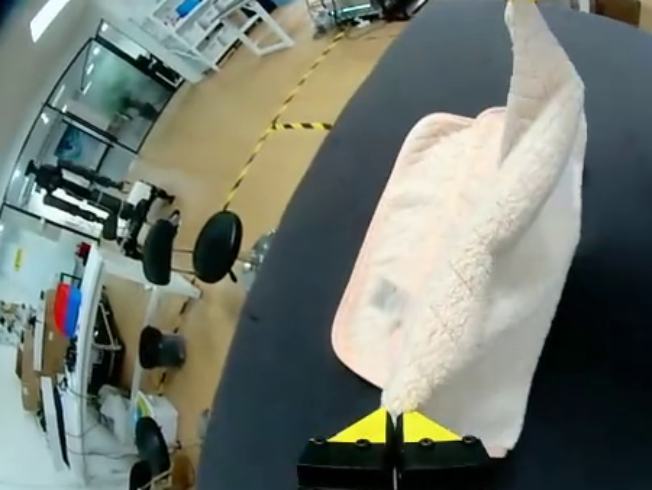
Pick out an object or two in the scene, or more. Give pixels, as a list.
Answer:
- towel [473,252]

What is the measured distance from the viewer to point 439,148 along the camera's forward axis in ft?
1.09

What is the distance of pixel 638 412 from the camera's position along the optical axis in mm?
130

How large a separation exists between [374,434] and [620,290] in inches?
10.60

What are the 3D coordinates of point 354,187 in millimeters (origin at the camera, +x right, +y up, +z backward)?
(34, 72, -382)

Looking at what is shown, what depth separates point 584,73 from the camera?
26.4 cm

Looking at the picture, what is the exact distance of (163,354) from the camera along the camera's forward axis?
1.50 m

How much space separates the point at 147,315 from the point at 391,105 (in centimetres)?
193.0

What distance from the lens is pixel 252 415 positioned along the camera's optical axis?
347mm

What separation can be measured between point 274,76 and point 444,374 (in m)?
2.63

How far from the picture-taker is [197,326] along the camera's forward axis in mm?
1624

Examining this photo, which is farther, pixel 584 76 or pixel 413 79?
pixel 413 79

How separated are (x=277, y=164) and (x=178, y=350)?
120.1 cm

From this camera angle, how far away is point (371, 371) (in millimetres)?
269

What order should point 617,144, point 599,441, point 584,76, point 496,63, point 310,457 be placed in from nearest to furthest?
point 310,457
point 599,441
point 617,144
point 584,76
point 496,63

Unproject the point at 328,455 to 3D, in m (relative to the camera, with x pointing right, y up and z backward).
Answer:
(-0.002, -0.058, -0.072)

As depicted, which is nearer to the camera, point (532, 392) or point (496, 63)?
point (532, 392)

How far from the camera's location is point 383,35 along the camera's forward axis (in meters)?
1.75
